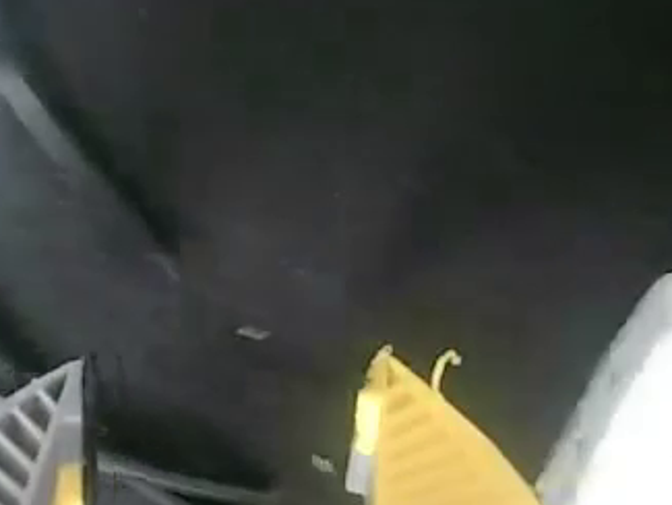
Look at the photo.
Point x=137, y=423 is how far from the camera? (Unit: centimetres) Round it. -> Looks like 15 cm.
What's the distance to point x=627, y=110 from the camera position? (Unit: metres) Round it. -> Its depth is about 0.14 m.
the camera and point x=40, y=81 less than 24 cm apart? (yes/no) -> Yes
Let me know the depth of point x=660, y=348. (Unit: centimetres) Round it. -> 13 cm, roughly.
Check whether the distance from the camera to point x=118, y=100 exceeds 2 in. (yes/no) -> Yes
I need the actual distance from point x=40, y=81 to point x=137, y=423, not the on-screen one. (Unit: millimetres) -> It comes to 58 mm.
